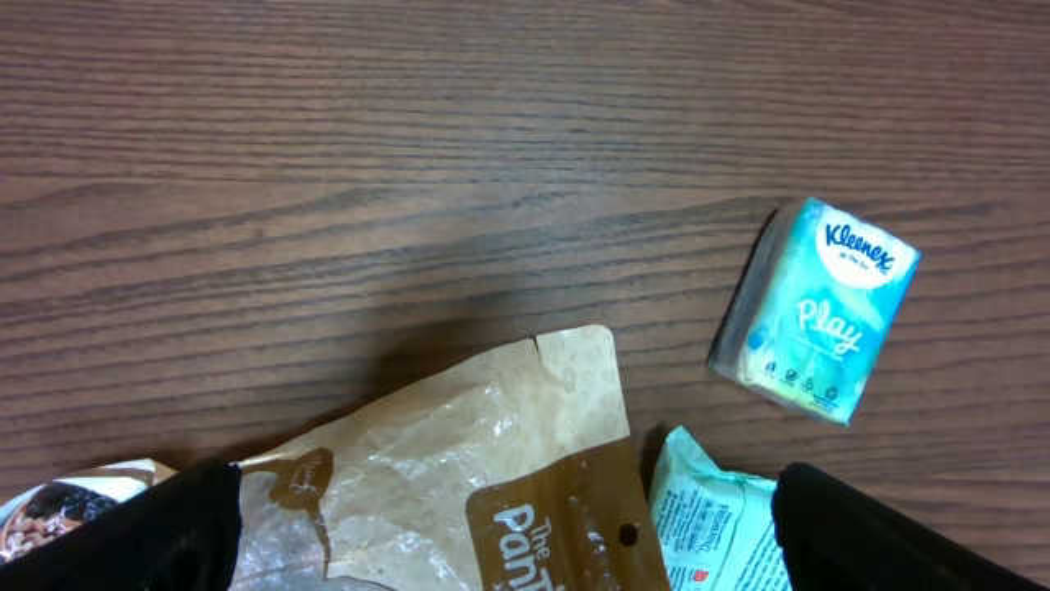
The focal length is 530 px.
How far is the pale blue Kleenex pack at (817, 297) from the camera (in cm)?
19.8
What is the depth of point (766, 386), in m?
0.20
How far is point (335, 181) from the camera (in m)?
0.21
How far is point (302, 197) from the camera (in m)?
0.21
